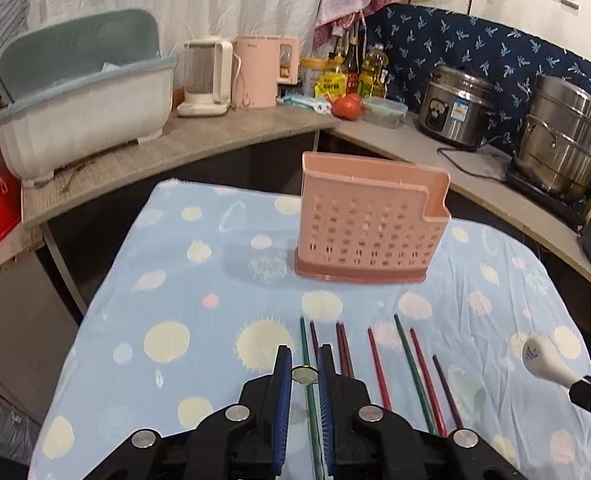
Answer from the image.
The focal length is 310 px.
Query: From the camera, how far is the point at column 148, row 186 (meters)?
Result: 0.556 m.
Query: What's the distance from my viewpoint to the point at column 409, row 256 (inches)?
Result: 14.9 in.
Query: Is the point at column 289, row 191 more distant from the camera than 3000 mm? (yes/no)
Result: No.
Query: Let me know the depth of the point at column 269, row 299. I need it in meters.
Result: 0.361 m.
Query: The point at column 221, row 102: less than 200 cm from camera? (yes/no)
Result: Yes.
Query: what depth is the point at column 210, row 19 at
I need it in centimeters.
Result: 74.6 cm.
